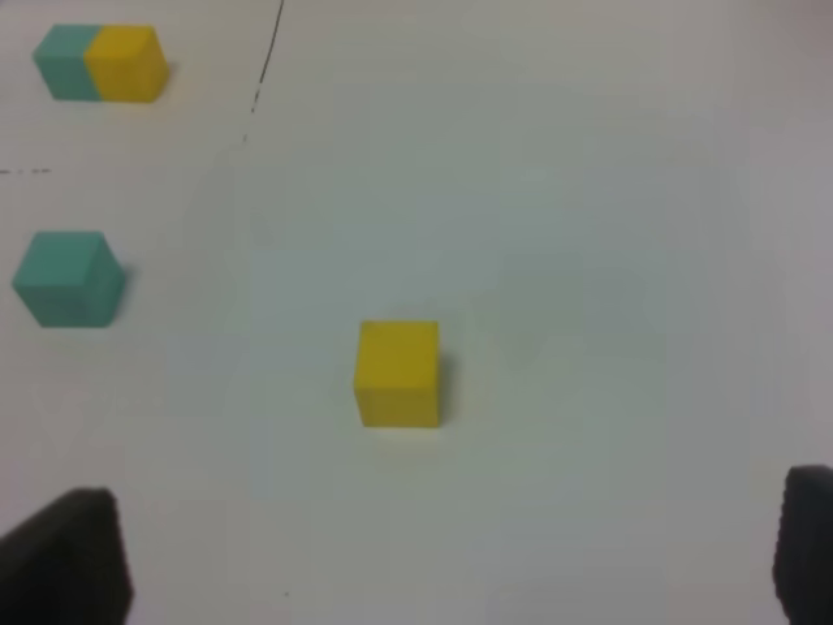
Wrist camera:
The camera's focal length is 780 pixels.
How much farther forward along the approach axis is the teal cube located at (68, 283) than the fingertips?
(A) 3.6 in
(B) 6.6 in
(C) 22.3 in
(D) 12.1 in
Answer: (D) 12.1 in
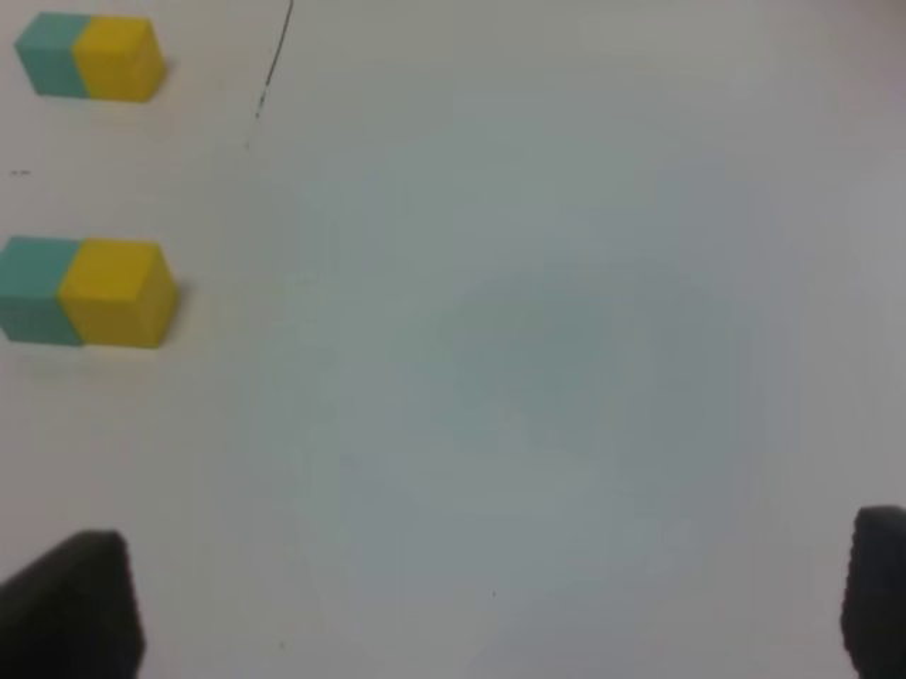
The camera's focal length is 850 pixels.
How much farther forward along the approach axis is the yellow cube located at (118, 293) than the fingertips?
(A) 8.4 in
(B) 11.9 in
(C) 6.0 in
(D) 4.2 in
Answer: (B) 11.9 in
